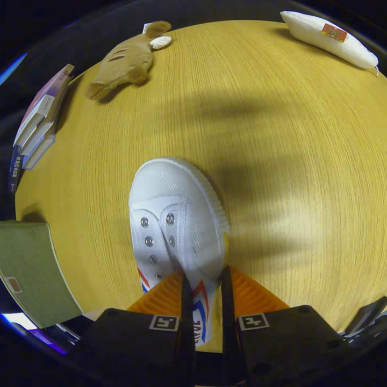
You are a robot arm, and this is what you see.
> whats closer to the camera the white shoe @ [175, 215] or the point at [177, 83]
The nearer one is the white shoe @ [175, 215].
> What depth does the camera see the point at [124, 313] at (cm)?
Roughly 6.6 cm from the viewpoint.
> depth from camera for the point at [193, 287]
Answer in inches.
4.6 in from the camera.
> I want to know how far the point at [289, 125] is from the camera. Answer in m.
The camera is 0.144 m from the point at [289, 125].
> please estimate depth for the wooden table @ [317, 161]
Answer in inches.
The wooden table @ [317, 161] sits about 5.3 in away.
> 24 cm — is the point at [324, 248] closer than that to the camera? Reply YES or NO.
YES.
